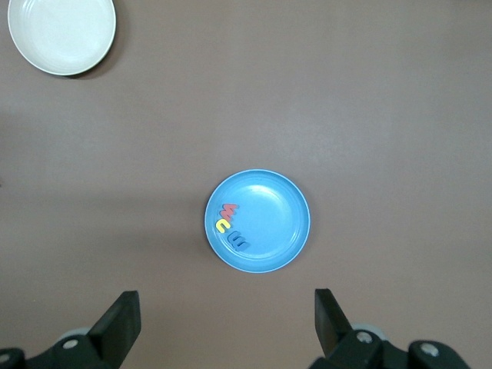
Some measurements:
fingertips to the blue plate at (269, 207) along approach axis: 0.409 m
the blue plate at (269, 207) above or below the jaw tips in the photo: above
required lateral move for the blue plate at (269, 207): right
